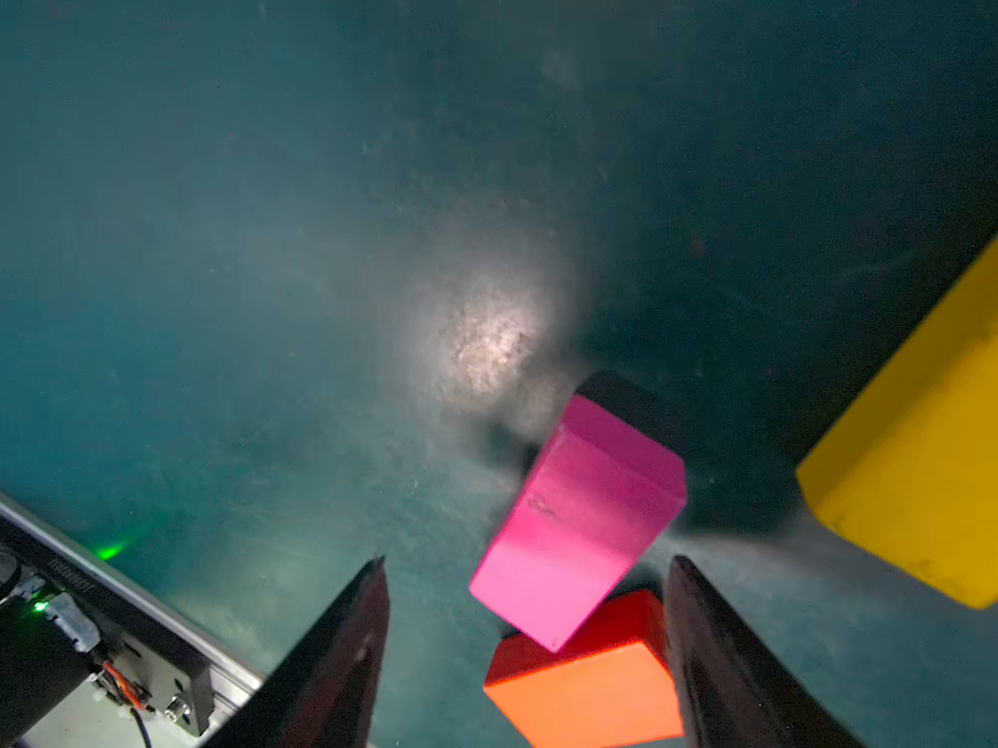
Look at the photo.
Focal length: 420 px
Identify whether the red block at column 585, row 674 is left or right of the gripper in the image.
right
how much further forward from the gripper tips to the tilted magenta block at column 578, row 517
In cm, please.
about 0.6 centimeters
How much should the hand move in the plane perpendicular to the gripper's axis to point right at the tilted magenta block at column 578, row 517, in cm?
1.3 centimeters right, then 1.7 centimeters up
